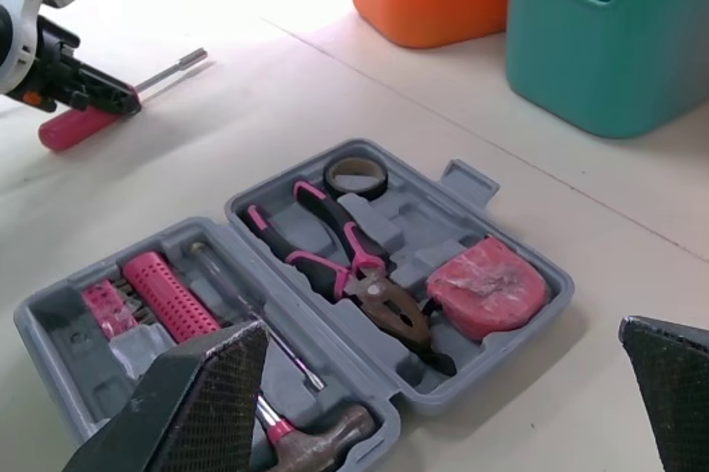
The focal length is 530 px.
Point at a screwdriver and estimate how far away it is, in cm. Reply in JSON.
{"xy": [70, 127], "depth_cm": 41.7}
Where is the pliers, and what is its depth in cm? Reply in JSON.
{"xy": [364, 281], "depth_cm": 29.8}
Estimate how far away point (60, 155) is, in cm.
41.4
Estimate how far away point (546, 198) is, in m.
0.37
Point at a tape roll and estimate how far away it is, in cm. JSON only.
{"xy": [361, 177], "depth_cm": 37.1}
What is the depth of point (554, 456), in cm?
24.4
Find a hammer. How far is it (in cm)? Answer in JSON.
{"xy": [308, 457], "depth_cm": 22.7}
